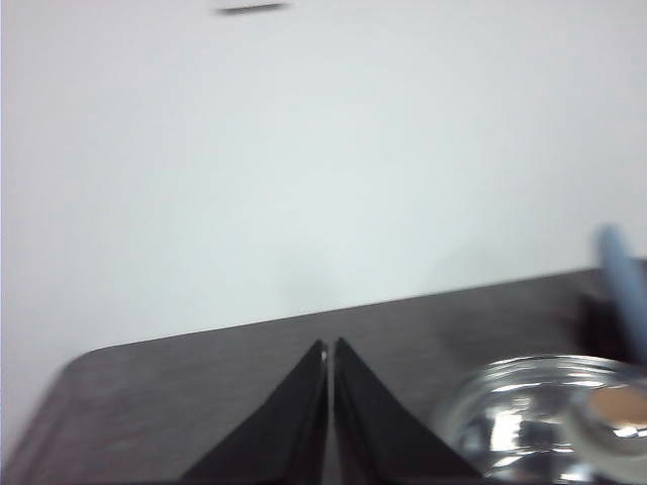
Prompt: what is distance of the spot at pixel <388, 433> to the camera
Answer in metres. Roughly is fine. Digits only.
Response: 0.08

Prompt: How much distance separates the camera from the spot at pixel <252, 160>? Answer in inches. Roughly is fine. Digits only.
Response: 27

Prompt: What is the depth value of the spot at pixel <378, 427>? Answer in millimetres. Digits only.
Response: 81

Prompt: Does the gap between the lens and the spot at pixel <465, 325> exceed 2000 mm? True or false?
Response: false

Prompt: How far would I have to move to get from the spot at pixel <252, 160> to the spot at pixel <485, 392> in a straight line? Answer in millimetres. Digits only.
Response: 457

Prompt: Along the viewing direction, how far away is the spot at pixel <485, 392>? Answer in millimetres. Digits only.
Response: 409

